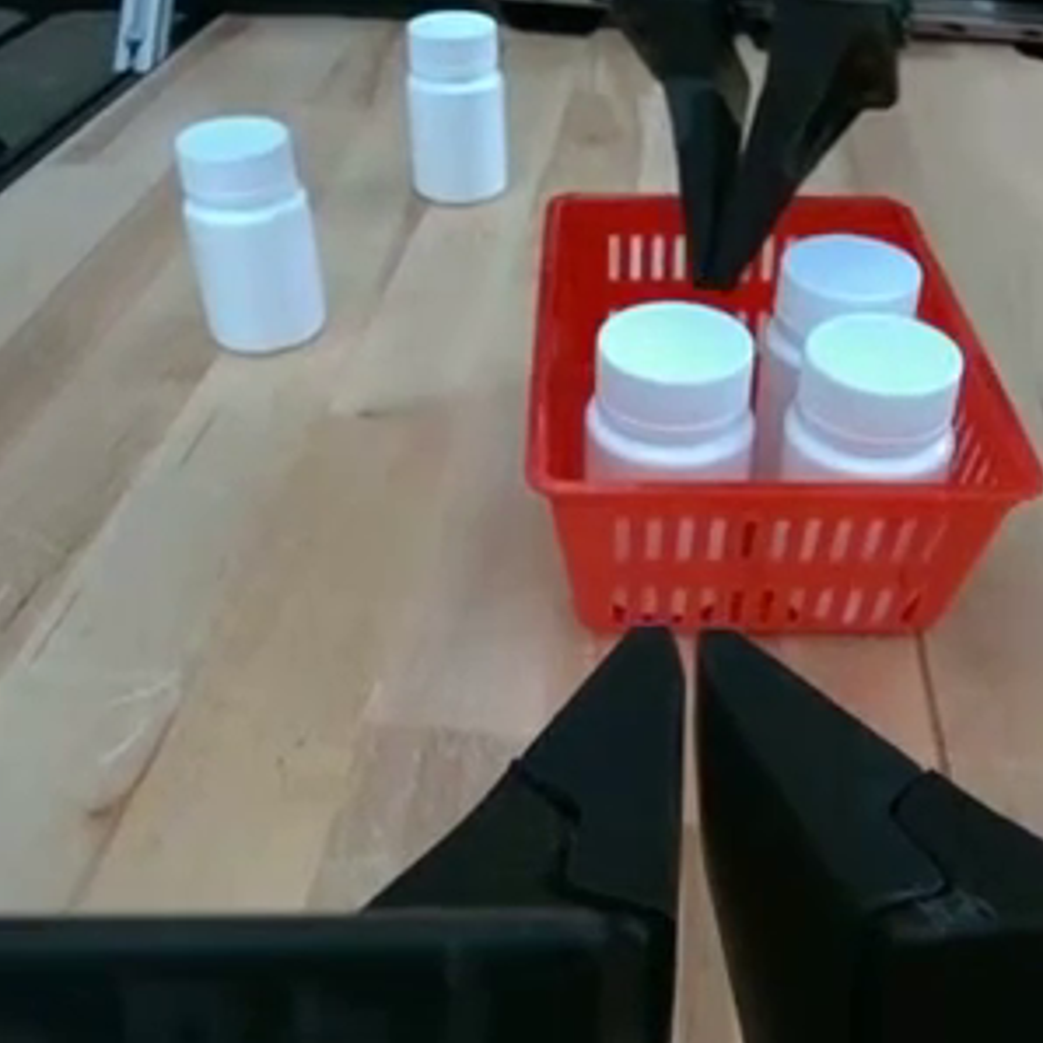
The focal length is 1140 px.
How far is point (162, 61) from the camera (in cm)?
63.4
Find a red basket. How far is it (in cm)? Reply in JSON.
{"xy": [691, 554], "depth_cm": 25.9}
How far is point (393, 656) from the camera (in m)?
0.281
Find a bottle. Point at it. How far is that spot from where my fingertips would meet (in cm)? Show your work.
Where the fingertips would meet: pixel (712, 690), depth ≈ 10.9 cm
Bottle: pixel (246, 208), depth ≈ 36.1 cm
Forward = object depth − fingertip depth = 36.1 − 10.9 = 25.2 cm
Right of the fingertips ≈ -12.3 cm
Down from the fingertips ≈ -11.0 cm
Total distance = √(forward² + right² + down²) = √(25.2² + (-12.3)² + (-11.0)²) = 30.1 cm
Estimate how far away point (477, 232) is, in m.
0.468
